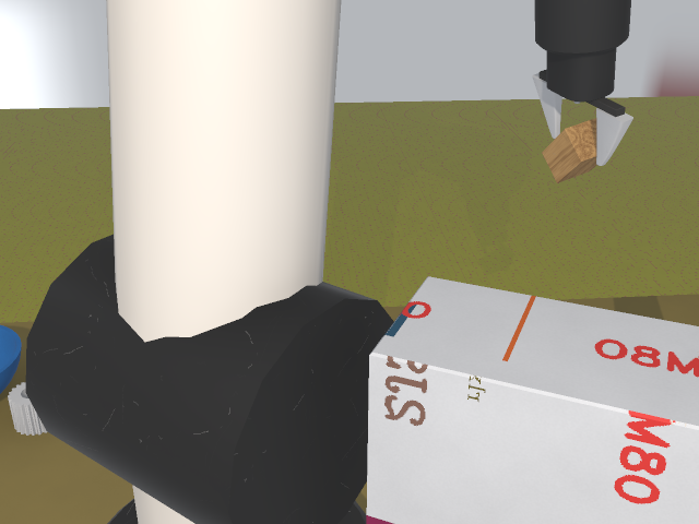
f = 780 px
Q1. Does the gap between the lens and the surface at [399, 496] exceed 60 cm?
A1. No.

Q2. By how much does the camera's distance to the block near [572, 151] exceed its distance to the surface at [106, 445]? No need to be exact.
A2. 30 cm.

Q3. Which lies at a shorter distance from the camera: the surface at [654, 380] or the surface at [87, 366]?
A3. The surface at [654, 380].

